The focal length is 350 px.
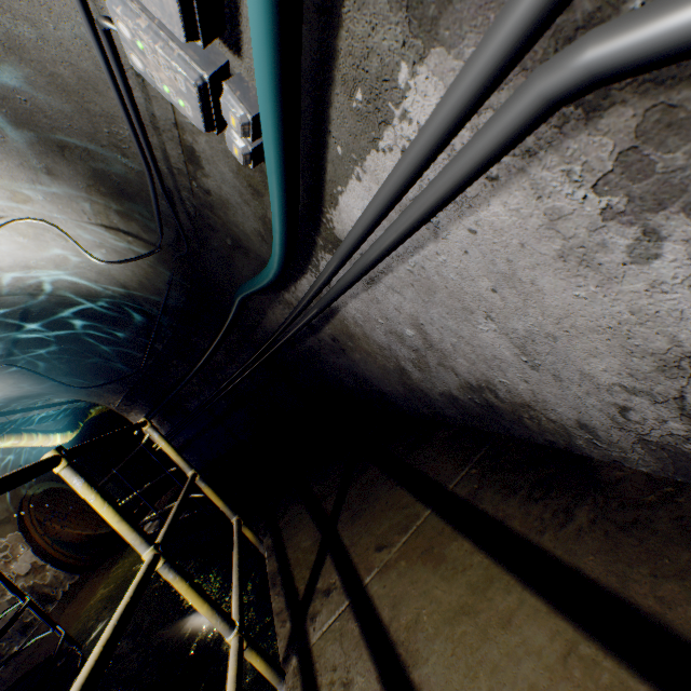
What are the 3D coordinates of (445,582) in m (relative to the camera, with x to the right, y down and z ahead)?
(0.36, 0.85, 1.23)

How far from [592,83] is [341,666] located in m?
1.73

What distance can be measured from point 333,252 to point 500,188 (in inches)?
39.9

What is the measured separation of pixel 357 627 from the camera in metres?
1.33

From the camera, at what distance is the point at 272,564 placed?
86.4 inches

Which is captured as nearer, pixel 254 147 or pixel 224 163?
pixel 254 147

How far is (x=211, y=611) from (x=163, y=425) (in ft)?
20.6

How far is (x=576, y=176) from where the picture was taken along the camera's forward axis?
64cm

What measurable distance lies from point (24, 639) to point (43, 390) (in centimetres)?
565

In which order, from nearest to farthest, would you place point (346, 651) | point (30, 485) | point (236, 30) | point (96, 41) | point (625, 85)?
point (625, 85)
point (236, 30)
point (346, 651)
point (96, 41)
point (30, 485)

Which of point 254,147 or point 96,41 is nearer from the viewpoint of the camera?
point 254,147

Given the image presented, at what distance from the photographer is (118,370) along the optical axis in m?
6.21

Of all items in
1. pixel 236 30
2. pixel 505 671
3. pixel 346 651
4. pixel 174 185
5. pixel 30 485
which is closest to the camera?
pixel 505 671

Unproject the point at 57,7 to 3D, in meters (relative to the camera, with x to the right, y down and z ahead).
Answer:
(-1.20, -1.41, 1.44)

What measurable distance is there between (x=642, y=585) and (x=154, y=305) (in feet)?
17.3

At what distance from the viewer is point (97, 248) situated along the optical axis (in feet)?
12.4

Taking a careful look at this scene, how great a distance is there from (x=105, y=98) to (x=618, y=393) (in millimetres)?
2700

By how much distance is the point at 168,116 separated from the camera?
69.8 inches

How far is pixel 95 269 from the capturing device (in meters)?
4.15

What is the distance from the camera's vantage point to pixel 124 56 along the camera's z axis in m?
1.54

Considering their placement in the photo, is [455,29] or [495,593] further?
[495,593]

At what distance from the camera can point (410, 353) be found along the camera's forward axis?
1.85 meters

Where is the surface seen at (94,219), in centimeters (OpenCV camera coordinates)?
(-239, -120, 329)
